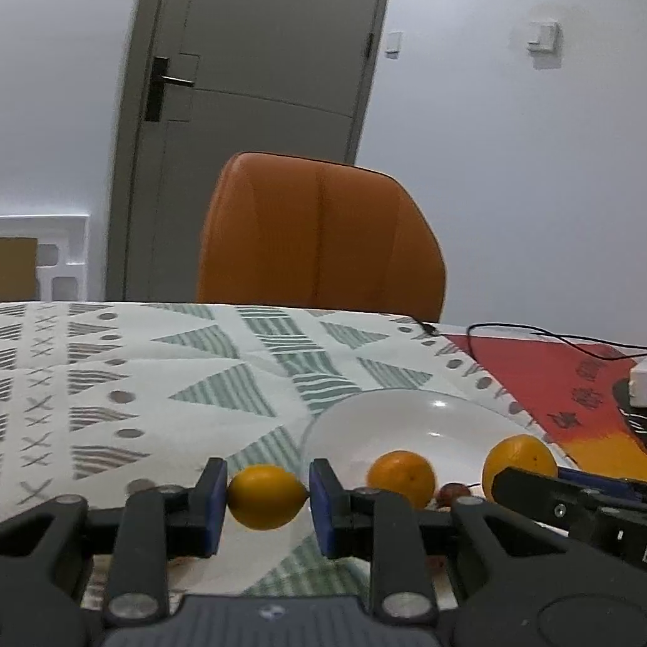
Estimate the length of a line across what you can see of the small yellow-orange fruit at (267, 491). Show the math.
True size ≈ 2.1 cm
Edges: (245, 526), (283, 468)
Apparent size = √((283 - 245)² + (526 - 468)²) = 69 px
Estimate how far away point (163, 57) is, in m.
1.301
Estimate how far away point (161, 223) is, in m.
1.599
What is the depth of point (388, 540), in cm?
8.0
